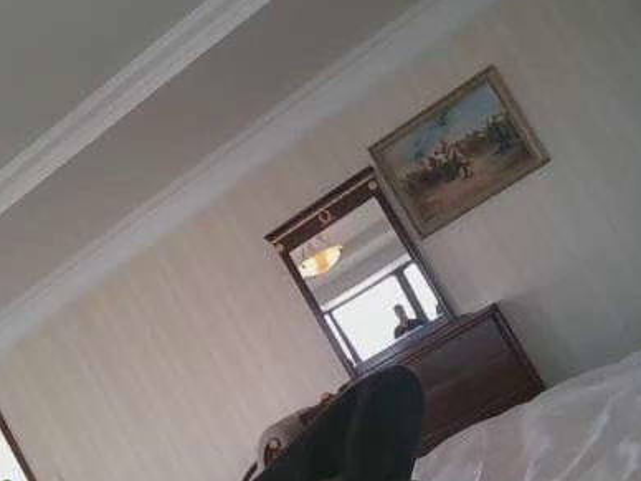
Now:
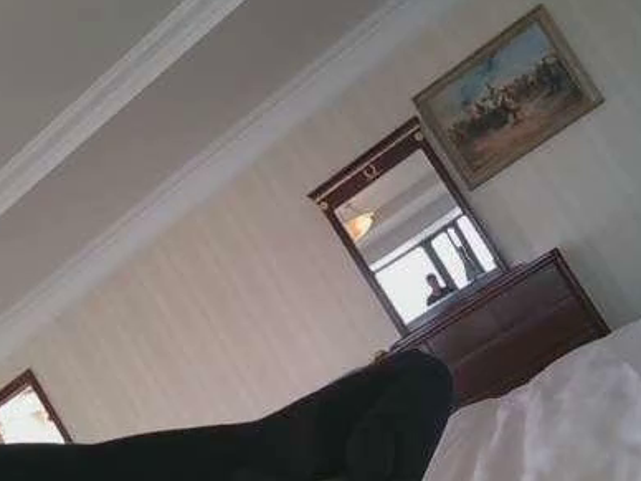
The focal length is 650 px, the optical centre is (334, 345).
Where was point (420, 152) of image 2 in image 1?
[373, 201]
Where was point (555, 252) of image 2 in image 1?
[494, 307]
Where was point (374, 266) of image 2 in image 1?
[325, 307]
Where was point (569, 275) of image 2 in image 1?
[506, 330]
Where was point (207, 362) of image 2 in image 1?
[162, 394]
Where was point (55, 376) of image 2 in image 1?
[13, 400]
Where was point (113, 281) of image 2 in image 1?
[73, 310]
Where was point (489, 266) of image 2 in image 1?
[434, 316]
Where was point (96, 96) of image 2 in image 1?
[54, 140]
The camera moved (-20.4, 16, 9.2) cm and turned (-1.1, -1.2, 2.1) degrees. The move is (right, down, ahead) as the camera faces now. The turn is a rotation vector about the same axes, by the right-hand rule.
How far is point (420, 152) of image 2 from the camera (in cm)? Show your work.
In image 1: (373, 201)
Lens distortion: small
Corrected for the turn = (373, 201) rotated by (1.1, 1.2, -2.1) degrees = (381, 186)
Shift in x = 381 - 420 = -39 px
Pixels from centre = 381 - 334 = 47 px
Depth = (focal length × move right - pixels from centre × move ahead) / shift = (650 × (-20.4) - 47 × 9.2) / (-39) = (-13260 - 432.4) / (-39) = -13692.4 / (-39) = 351.1 cm
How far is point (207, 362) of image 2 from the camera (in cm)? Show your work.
In image 1: (162, 394)
Lens distortion: small
Corrected for the turn = (162, 394) rotated by (1.1, 1.2, -2.1) degrees = (178, 387)
Shift in x = 178 - 207 = -29 px
Pixels from centre = 178 - 334 = -156 px
Depth = (focal length × move right - pixels from centre × move ahead) / shift = (650 × (-20.4) - (-156) × 9.2) / (-29) = (-13260 - (-1435.2)) / (-29) = -11824.8 / (-29) = 407.8 cm
